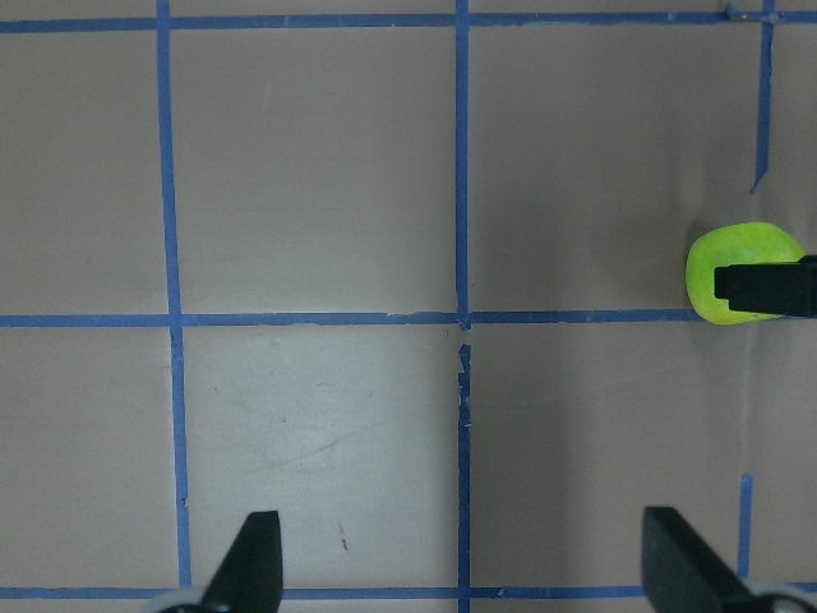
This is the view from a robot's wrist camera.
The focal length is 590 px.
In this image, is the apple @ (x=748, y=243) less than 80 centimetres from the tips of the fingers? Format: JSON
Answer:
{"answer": true}
